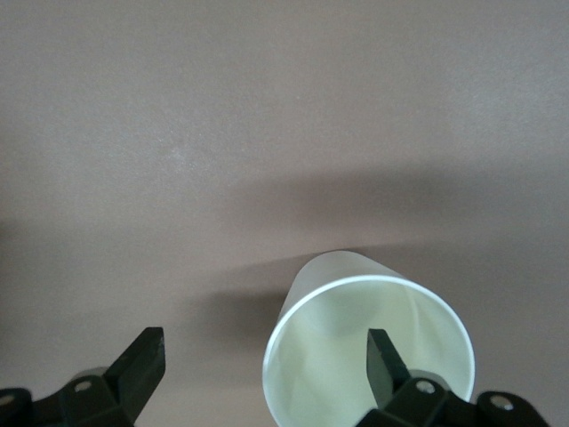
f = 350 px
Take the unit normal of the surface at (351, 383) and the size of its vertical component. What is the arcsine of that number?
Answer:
about 11 deg
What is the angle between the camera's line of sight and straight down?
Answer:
about 7 deg
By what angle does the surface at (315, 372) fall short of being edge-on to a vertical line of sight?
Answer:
about 11 deg
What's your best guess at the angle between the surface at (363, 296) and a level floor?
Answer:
about 6 deg
